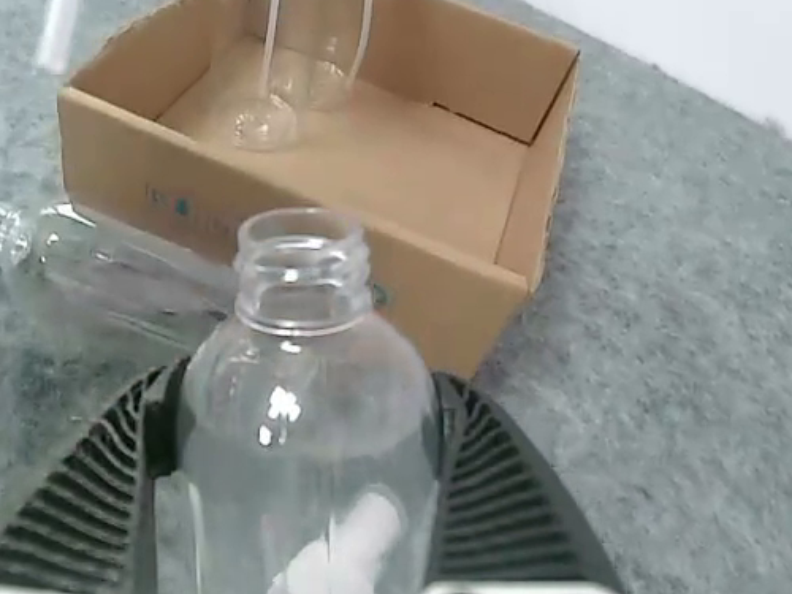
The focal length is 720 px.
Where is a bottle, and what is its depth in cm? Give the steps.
Position in the image: (309, 414)
Endpoints: (179, 414), (436, 414)
Size in the image = 436 − 179 = 257 px
Physical size ≈ 4.3 cm
Distance = focal length × physical size / size in the image = 720 × 4.3 / 257 = 12.0 cm
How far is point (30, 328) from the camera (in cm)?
22.9
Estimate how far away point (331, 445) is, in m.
0.116
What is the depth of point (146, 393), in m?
0.123
